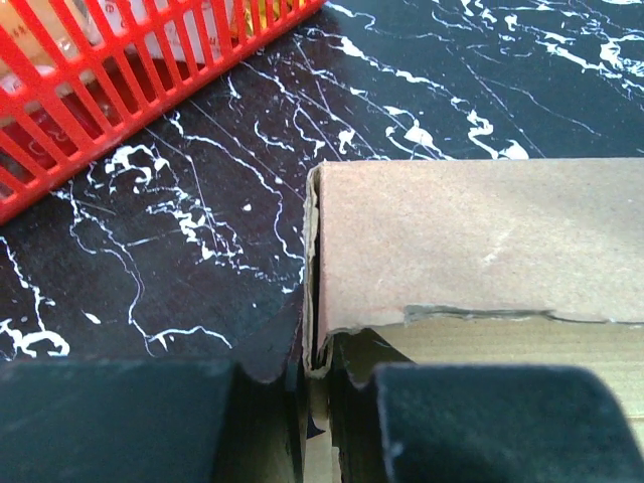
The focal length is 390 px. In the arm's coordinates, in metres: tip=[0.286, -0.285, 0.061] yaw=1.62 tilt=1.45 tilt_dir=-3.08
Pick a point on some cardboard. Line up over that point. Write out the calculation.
Cardboard: pixel (481, 262)
Where the gripper would land: (318, 296)
Offset right in the picture ≈ 0.037 m
Offset up in the picture ≈ -0.026 m, after correcting for the viewing angle (in raw pixels, the point is above the landing spot)
Picture right, in the arm's axes = (cos(yaw), sin(yaw)) = (cos(1.62), sin(1.62)) = (-0.049, 0.999)
Picture up, in the arm's axes = (-sin(yaw), cos(yaw)) = (-0.999, -0.049)
Move = offset right × picture right + offset up × picture up = 0.037 × (-0.049, 0.999) + (-0.026) × (-0.999, -0.049) = (0.024, 0.038) m
New position = tip + move = (0.286, -0.285) + (0.024, 0.038) = (0.310, -0.247) m
Distance to move = √(0.024² + 0.038²) = 0.045 m
Lined up before the move (within 0.02 m)? 0.045 ≥ 0.02, so no
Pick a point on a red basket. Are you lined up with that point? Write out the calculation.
Red basket: pixel (61, 120)
Where the gripper would land: (318, 296)
Offset right in the picture ≈ -0.147 m
Offset up in the picture ≈ 0.110 m
Picture right, in the arm's axes = (cos(yaw), sin(yaw)) = (cos(1.62), sin(1.62)) = (-0.049, 0.999)
Picture up, in the arm's axes = (-sin(yaw), cos(yaw)) = (-0.999, -0.049)
Move = offset right × picture right + offset up × picture up = -0.147 × (-0.049, 0.999) + 0.110 × (-0.999, -0.049) = (-0.103, -0.152) m
New position = tip + move = (0.286, -0.285) + (-0.103, -0.152) = (0.183, -0.437) m
Distance to move = √((-0.103)² + (-0.152)²) = 0.184 m
Lined up (within 0.02 m)? 0.184 ≥ 0.02, so no
